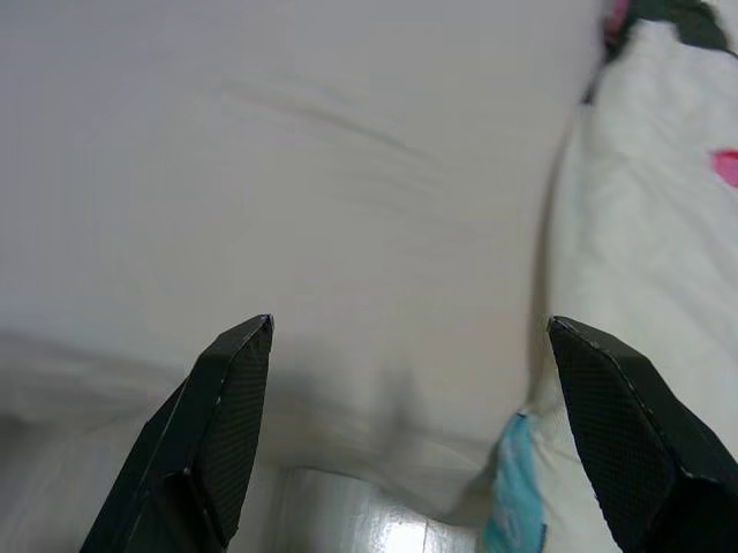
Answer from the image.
Question: How far is point (206, 414) to point (578, 104) (mm)?
Answer: Around 401mm.

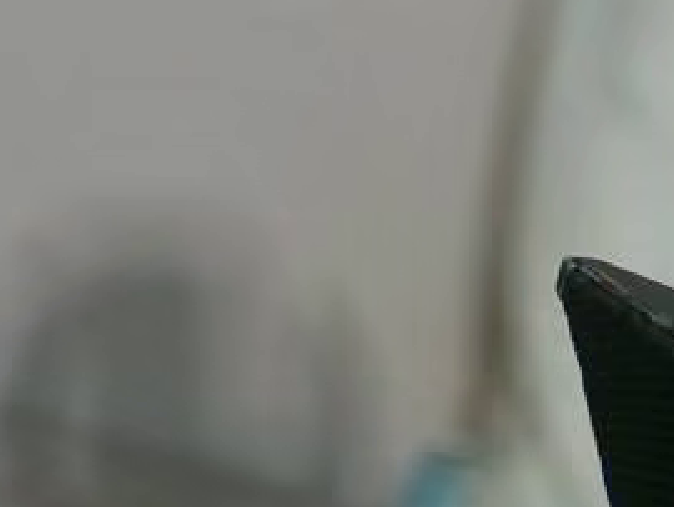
Question: How far is point (185, 445) to point (203, 355) (mm)?
Answer: Around 29mm.

